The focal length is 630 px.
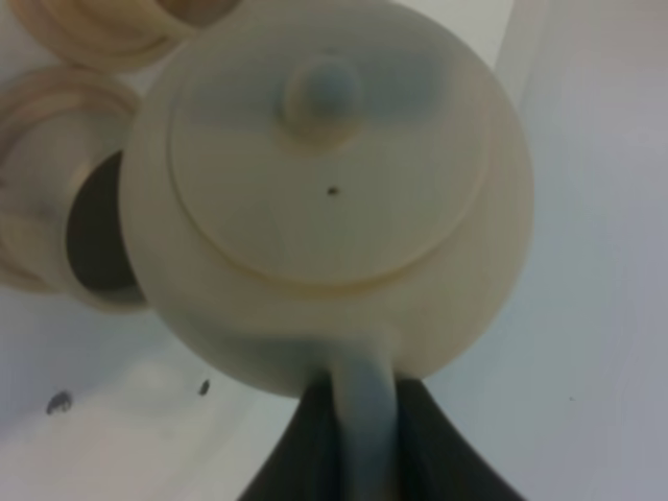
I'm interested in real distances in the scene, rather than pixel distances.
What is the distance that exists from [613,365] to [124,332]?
33.6cm

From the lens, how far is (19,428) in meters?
0.239

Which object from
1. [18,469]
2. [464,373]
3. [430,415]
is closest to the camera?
[430,415]

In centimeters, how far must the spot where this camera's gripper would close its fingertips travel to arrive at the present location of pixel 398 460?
1.9

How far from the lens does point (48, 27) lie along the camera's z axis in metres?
0.188

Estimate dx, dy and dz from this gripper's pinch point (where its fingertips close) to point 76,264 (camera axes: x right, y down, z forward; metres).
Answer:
(-0.073, -0.027, 0.054)

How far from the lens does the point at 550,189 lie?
455 millimetres

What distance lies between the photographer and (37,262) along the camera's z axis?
0.590 feet

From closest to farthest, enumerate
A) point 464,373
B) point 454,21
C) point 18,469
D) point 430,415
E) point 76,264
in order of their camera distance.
point 430,415, point 76,264, point 18,469, point 454,21, point 464,373

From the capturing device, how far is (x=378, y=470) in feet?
0.314

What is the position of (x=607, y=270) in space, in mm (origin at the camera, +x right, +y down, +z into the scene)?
(187, 13, 442)

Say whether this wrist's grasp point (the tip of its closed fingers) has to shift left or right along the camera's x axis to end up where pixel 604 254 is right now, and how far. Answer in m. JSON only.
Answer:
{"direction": "right", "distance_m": 0.182}

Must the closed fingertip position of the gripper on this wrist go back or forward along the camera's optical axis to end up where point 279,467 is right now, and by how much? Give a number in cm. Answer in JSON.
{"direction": "back", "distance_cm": 3.2}

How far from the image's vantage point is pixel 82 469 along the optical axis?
0.271 metres

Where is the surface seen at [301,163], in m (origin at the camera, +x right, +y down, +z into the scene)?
(-0.007, -0.017, 0.118)

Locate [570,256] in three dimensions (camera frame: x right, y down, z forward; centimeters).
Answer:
(16.5, 0.3, 45.2)

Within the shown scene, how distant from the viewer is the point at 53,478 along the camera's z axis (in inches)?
10.21

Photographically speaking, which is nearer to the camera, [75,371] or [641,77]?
[75,371]

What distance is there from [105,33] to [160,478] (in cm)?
21.2

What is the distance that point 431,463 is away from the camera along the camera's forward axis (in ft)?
0.283

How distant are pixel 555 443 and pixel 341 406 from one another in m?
0.415

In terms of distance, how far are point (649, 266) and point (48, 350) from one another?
37.3 cm

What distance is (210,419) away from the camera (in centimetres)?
32.8

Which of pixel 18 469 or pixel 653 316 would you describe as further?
pixel 653 316

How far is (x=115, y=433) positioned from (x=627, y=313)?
33.9 cm

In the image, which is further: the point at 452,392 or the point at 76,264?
the point at 452,392

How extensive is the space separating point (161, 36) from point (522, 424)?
38.2 centimetres
